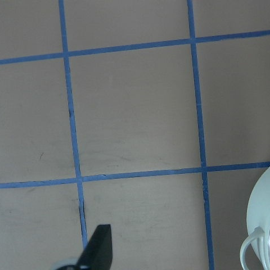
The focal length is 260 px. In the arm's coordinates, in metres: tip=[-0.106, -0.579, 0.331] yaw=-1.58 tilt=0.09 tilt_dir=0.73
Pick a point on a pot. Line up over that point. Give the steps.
Pot: at (269, 197)
Going straight down, the gripper lands at: (186, 160)
Error right in the image: about 0.120 m
Error up in the image: about -0.043 m
Image right, in the arm's axes = (cos(yaw), sin(yaw)) = (cos(-1.58), sin(-1.58)) = (-0.009, -1.000)
Image up, in the arm's axes = (-sin(yaw), cos(yaw)) = (1.000, -0.009)
Move = error right * image right + error up * image up = 0.120 * (-0.009, -1.000) + (-0.043) * (1.000, -0.009) = (-0.044, -0.120) m
Target = tip + move = (-0.106, -0.579) + (-0.044, -0.120) = (-0.150, -0.699) m
Distance to move = sqrt((-0.044)^2 + (-0.120)^2) = 0.128 m
Lined up to begin with (within 0.02 m)? 0.128 >= 0.02, so no
